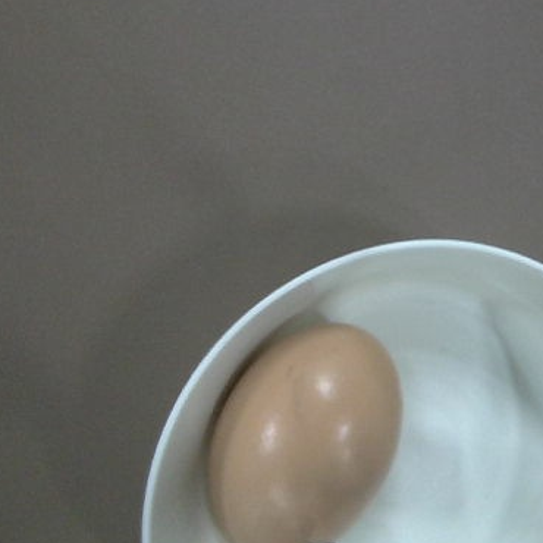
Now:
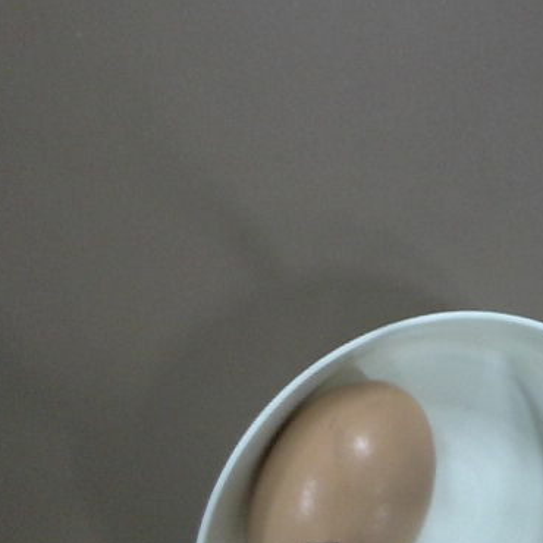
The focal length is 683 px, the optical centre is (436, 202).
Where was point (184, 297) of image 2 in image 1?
[144, 231]
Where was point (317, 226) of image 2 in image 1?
[286, 161]
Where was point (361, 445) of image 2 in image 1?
[324, 380]
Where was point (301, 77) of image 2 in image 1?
[270, 3]
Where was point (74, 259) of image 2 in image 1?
[28, 189]
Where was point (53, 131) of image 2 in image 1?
[6, 54]
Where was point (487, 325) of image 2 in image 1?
[458, 257]
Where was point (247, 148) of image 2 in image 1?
[212, 77]
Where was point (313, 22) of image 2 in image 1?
out of view
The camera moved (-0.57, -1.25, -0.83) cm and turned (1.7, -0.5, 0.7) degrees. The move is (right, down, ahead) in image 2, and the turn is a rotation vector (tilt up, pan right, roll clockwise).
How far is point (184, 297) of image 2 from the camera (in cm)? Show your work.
Same point in image 1: (144, 231)
Lens distortion: small
Without the rotation = (144, 231) rotated by (-1.7, 0.5, -0.7) degrees = (151, 255)
Shift in y = 255 - 297 = -42 px
Pixels from centre = 255 - 202 = 53 px
Depth = (focal length * move down - pixels from centre * move ahead) / shift = (683 * (-1.25) - 53 * (-0.83)) / (-42) = (-853.75 - (-43.99)) / (-42) = -809.76 / (-42) = 19.3 cm
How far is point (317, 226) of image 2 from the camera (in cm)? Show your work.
Same point in image 1: (286, 161)
Lens distortion: small
Without the rotation = (286, 161) rotated by (-1.7, 0.5, -0.7) degrees = (292, 183)
Shift in y = 183 - 226 = -43 px
Pixels from centre = 183 - 202 = -19 px
Depth = (focal length * move down - pixels from centre * move ahead) / shift = (683 * (-1.25) - (-19) * (-0.83)) / (-43) = (-853.75 - 15.77) / (-43) = -869.52 / (-43) = 20.2 cm
